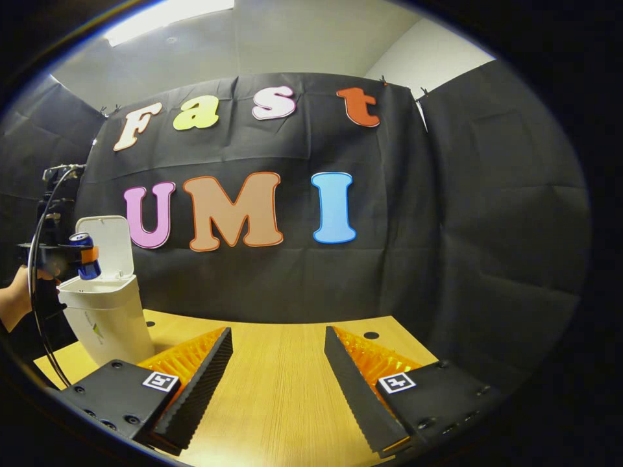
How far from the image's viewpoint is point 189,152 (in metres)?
0.699

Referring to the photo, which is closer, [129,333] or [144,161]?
[129,333]

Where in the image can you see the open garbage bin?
[107,318]

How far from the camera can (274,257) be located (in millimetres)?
728

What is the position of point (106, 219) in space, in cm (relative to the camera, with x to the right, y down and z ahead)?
(-49.4, -5.9, 34.0)

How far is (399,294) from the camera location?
0.783m

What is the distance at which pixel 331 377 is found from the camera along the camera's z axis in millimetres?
413

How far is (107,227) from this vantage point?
0.345 m

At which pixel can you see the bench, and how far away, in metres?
(270, 401), 0.308 metres

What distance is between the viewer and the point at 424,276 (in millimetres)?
793

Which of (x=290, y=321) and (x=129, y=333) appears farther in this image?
(x=290, y=321)

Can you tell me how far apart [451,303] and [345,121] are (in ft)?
3.122

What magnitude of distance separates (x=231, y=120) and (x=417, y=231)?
90.5 centimetres

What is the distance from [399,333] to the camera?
2.042 feet

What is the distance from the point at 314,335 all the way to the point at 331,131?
85.4cm

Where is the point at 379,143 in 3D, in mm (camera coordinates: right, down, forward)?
(293, -420, 782)

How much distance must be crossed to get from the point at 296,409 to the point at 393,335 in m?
0.446

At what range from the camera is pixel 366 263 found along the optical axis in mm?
765
